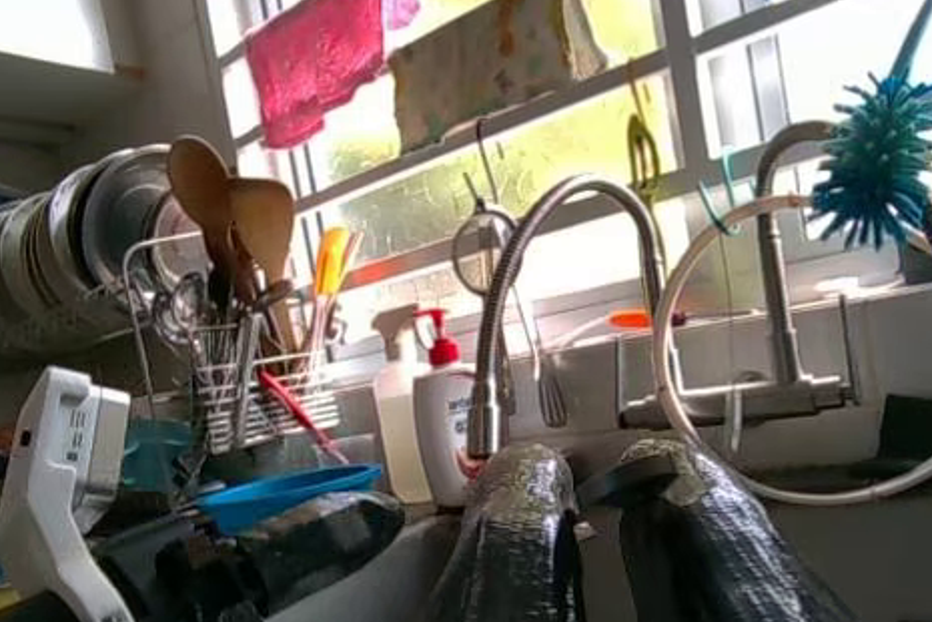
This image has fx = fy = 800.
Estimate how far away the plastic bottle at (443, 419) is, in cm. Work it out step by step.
Actual size ≈ 19.5 cm
Edges: (441, 309), (445, 506)
Size in pixels = √((445 - 441)² + (506 - 309)²) = 197 px
Depth = focal length × actual size / size in pixels = 800 × 19.5 / 197 = 79.2 cm
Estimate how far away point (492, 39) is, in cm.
76.5
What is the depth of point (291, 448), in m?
0.883
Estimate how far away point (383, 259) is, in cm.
90.7
